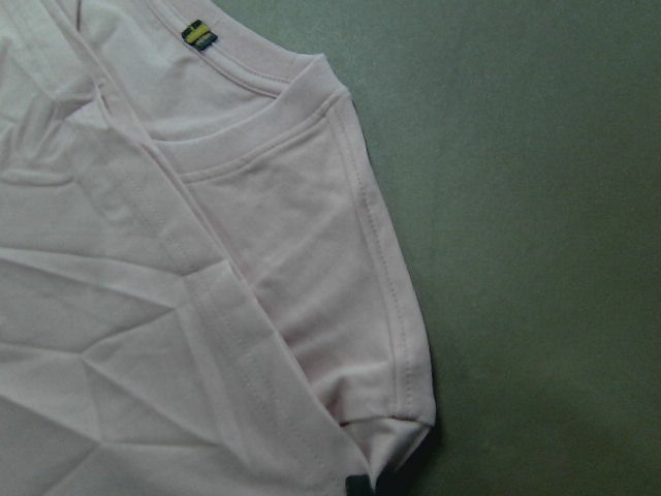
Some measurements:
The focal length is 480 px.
Q1. the point at <525, 70> further than 8 cm from cam
A1. Yes

Q2. The point at <471, 249> is how far from the camera?
A2. 17.2 cm

Q3. depth of the point at <104, 443>
A3. 18.1 cm

Q4. What's the range from the camera to the point at <64, 23>?
A4. 24.8 cm

